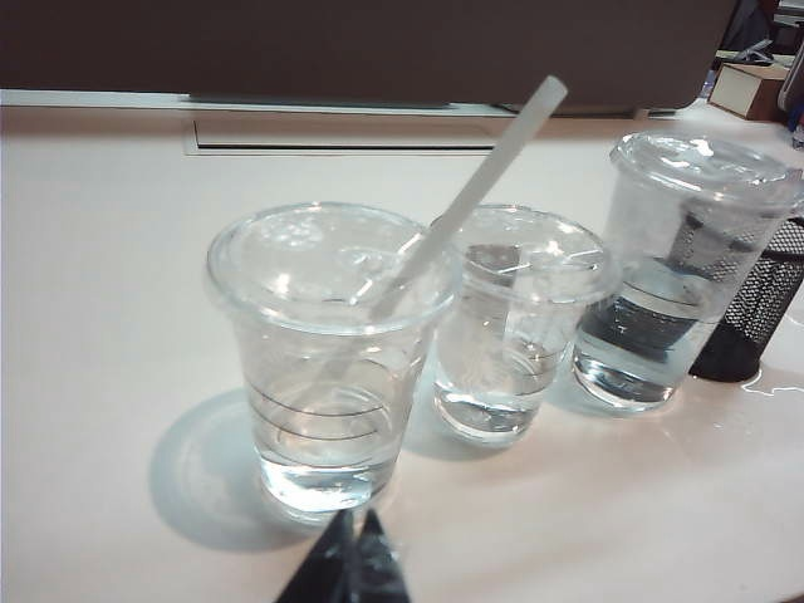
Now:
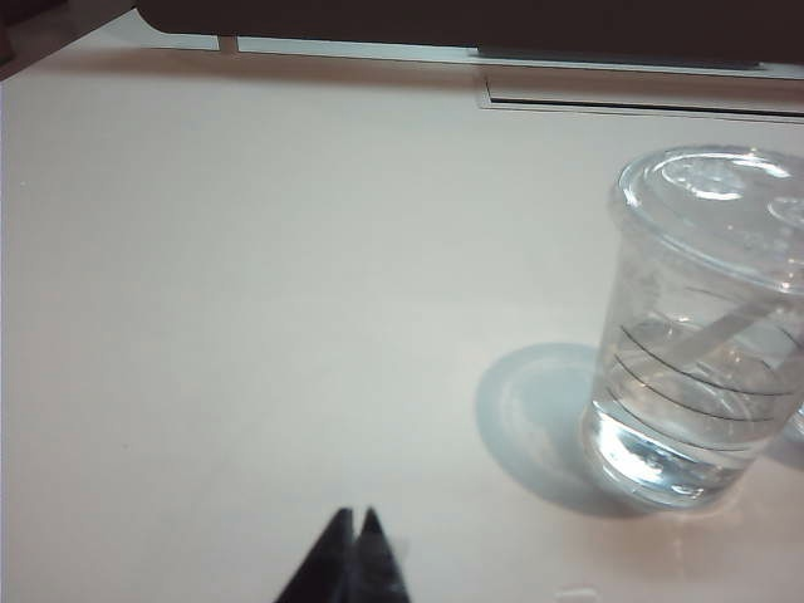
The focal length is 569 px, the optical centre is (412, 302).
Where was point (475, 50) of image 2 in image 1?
[186, 96]
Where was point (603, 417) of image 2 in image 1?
[265, 462]
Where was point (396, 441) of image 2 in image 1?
[61, 529]
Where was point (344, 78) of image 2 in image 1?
[32, 130]
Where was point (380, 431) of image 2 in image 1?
[43, 522]
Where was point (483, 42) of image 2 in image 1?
[189, 88]
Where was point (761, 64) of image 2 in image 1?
[452, 104]
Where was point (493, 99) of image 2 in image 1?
[200, 145]
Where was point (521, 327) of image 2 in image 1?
[213, 378]
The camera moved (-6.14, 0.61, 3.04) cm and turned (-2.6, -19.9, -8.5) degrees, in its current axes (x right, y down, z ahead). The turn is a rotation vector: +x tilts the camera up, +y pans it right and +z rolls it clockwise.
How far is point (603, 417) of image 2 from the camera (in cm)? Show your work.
In image 1: (265, 462)
Lens distortion: small
Without the rotation = (265, 462) rotated by (2.6, 19.9, 8.5) degrees = (447, 421)
Parallax in x = 447 - 603 = -156 px
Pixels from centre = 447 - 412 = 35 px
Depth = (focal length * move right - pixels from centre * move ahead) / parallax = (569 * (-6.14) - 35 * 3.04) / (-156) = (-3493.66 - 106.4) / (-156) = -3600.06 / (-156) = 23.1 cm
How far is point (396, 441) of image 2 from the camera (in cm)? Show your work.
In image 1: (61, 529)
Lens distortion: small
Without the rotation = (61, 529) rotated by (2.6, 19.9, 8.5) degrees = (274, 438)
Parallax in x = 274 - 396 = -122 px
Pixels from centre = 274 - 412 = -138 px
Depth = (focal length * move right - pixels from centre * move ahead) / parallax = (569 * (-6.14) - (-138) * 3.04) / (-122) = (-3493.66 - (-419.52)) / (-122) = -3074.14 / (-122) = 25.2 cm
